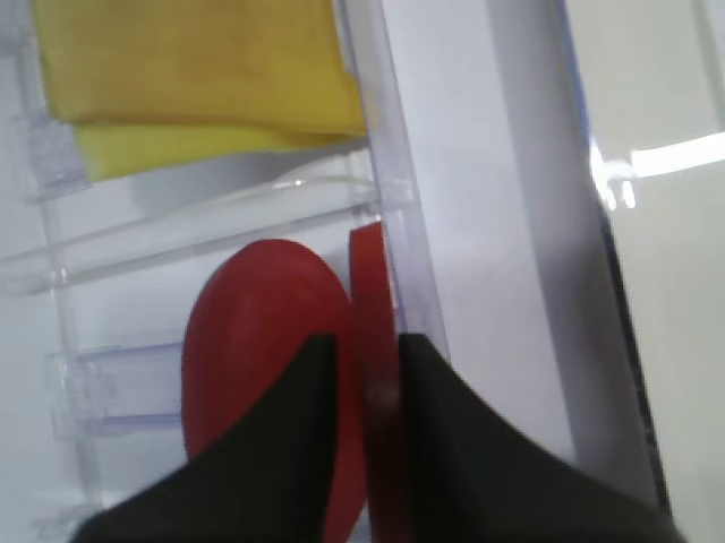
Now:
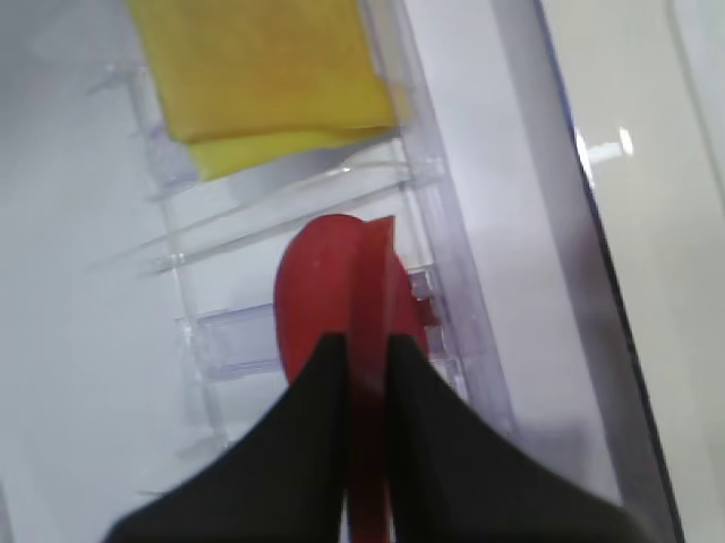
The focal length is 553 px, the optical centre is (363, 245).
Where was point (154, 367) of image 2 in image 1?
[14, 412]
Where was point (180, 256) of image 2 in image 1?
[62, 274]
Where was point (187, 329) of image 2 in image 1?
[62, 368]
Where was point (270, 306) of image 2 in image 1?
[177, 346]
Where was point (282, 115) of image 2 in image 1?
[218, 103]
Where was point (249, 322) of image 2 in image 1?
[145, 365]
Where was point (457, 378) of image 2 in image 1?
hidden
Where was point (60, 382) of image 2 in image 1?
out of view
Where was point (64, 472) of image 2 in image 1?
out of view
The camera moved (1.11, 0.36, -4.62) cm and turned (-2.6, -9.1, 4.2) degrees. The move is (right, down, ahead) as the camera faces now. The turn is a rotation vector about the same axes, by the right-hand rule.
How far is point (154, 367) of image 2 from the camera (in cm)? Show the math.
Same point in image 1: (14, 412)
Lens distortion: small
With the camera's turn undone = (14, 412) rotated by (2.6, 9.1, -4.2) degrees = (141, 393)
Parallax in y = 393 - 367 = 26 px
Pixels from centre = 393 - 245 = 148 px
Depth = (focal length * move down - pixels from centre * move ahead) / parallax = (553 * 0.36 - 148 * (-4.62)) / 26 = (199.08 - (-683.76)) / 26 = 882.84 / 26 = 34.0 cm
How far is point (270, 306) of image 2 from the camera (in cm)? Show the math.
Same point in image 1: (177, 346)
Lens distortion: small
With the camera's turn undone = (177, 346) rotated by (2.6, 9.1, -4.2) degrees = (278, 326)
Parallax in y = 326 - 306 = 20 px
Pixels from centre = 326 - 245 = 81 px
Depth = (focal length * move down - pixels from centre * move ahead) / parallax = (553 * 0.36 - 81 * (-4.62)) / 20 = (199.08 - (-374.22)) / 20 = 573.3 / 20 = 28.7 cm
